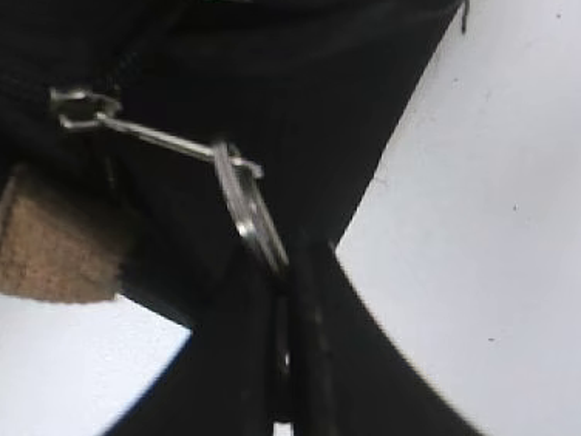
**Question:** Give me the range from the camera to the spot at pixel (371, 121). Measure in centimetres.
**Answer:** 28.9 cm

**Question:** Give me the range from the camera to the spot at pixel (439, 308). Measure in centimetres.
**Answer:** 31.6 cm

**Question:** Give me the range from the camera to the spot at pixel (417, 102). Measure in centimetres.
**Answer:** 29.7 cm

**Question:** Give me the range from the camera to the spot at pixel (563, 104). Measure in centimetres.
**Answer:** 29.4 cm

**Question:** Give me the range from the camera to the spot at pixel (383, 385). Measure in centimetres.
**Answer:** 8.1 cm

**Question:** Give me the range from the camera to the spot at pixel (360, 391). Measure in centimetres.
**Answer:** 8.0 cm

